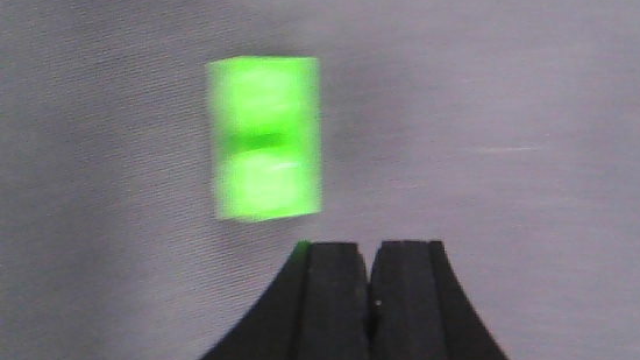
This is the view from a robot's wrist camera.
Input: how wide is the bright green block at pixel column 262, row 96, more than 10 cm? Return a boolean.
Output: False
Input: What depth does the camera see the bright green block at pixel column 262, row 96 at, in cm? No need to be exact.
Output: 20 cm.
